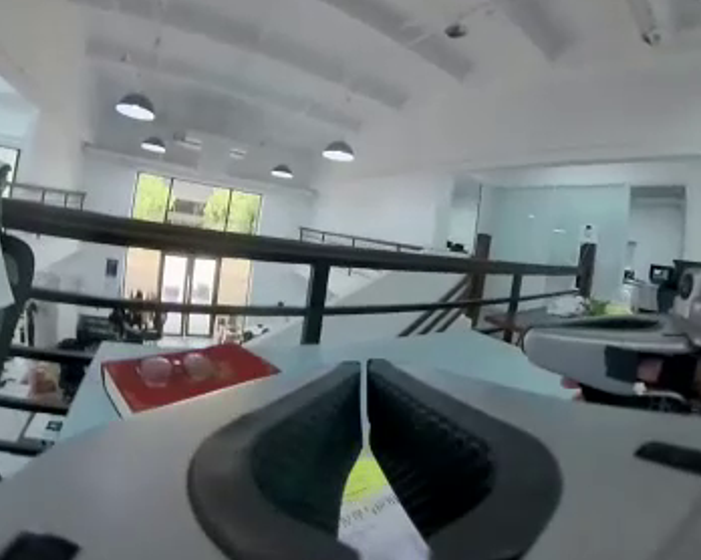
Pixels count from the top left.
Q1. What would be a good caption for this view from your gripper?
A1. A gripper's-eye view of a tabletop beside a dark railing in a bright, high-ceilinged room.

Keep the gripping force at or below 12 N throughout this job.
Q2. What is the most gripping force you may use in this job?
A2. You may use at most 12 N of gripping force.

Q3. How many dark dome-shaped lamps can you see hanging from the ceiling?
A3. There are four dark dome-shaped lamps hanging from the ceiling.

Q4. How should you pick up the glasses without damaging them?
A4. Grip them gently by the frame and avoid pressing on or scratching the lenses.

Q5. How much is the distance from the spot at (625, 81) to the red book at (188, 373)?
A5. 4.44m.

